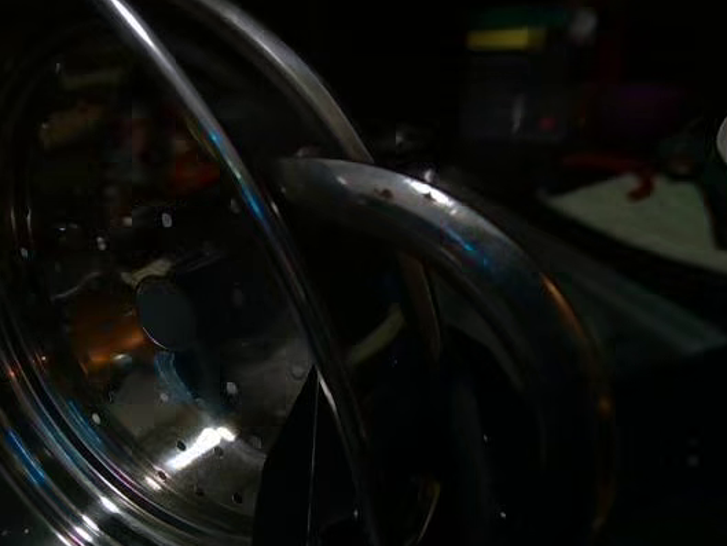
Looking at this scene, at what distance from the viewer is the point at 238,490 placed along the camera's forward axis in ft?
0.488

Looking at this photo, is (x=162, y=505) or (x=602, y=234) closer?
(x=162, y=505)

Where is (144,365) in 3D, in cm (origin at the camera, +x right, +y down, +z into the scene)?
(-6.4, 2.7, 16.1)

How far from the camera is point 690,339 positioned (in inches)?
12.75

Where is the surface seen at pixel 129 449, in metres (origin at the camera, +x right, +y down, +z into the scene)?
(-0.073, 0.055, 0.170)

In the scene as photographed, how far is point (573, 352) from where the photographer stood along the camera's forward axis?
2.53 inches

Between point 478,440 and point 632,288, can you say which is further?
point 632,288

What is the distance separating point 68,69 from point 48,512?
129 mm

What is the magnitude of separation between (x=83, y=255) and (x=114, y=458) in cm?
6.4

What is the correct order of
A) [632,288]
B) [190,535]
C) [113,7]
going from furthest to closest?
[632,288] → [190,535] → [113,7]

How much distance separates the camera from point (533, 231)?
18.98 inches

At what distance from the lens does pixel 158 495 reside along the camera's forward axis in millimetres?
163

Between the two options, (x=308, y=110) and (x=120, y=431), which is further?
(x=120, y=431)

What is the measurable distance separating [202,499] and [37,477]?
5.5cm

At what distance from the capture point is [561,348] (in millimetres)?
63

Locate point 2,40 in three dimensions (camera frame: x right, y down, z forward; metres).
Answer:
(-0.080, -0.051, 0.119)

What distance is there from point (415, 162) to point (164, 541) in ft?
1.814

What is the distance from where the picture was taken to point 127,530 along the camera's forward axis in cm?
16.1

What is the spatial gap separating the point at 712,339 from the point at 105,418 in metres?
0.315

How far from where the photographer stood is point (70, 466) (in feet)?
0.555

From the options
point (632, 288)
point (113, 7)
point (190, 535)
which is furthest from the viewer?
point (632, 288)

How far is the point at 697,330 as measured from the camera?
1.070 ft

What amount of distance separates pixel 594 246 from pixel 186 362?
373 mm
